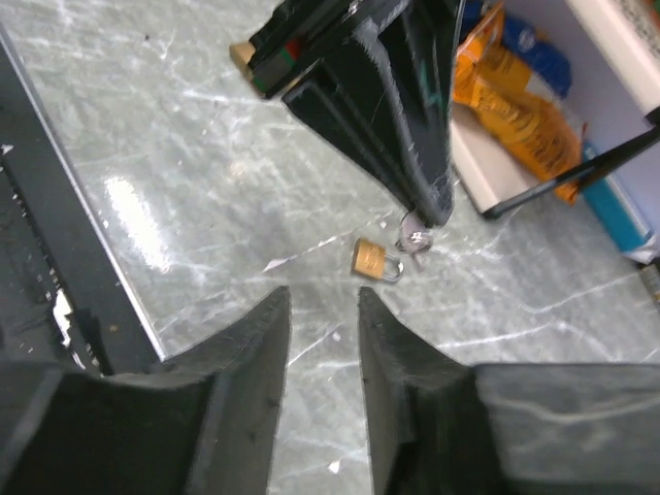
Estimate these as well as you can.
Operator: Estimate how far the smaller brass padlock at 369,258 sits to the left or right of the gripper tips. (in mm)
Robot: Something like 37 millimeters right.
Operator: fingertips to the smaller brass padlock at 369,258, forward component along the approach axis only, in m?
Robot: Close to 0.175 meters.
